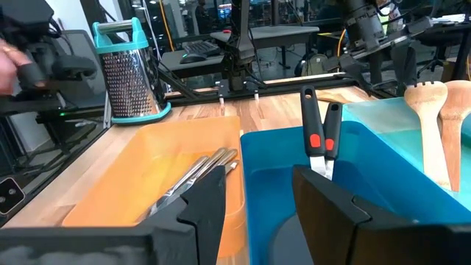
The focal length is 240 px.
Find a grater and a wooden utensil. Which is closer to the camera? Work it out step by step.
Grater: pixel (140, 105), depth ~ 63.7 cm
Wooden utensil: pixel (455, 110), depth ~ 34.6 cm
Compare the depths: 34.6 < 63.7
Closer to the camera: wooden utensil
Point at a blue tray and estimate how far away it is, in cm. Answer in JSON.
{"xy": [373, 172], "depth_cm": 32.5}
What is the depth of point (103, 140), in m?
0.578
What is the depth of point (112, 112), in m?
0.656
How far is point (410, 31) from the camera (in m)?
0.397
